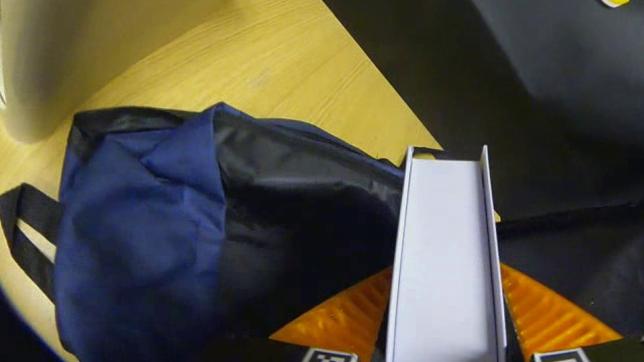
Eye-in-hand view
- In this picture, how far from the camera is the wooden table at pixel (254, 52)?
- Close to 11.4 in.
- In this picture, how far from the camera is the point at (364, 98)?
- Close to 15.7 in.
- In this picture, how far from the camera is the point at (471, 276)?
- Close to 4.2 in.
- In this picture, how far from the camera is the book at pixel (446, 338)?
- Close to 3.7 in.
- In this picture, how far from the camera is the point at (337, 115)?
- Close to 13.9 in.
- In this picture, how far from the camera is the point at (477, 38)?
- Close to 13.3 in.
